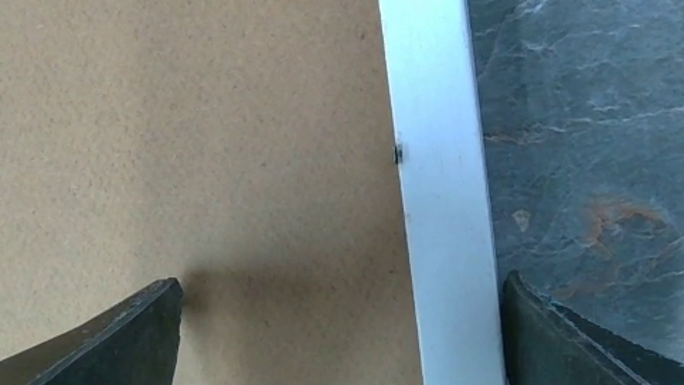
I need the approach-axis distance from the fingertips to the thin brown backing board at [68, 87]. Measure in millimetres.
about 46 millimetres

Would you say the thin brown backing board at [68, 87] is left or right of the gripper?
left

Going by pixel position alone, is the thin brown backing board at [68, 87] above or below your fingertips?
above

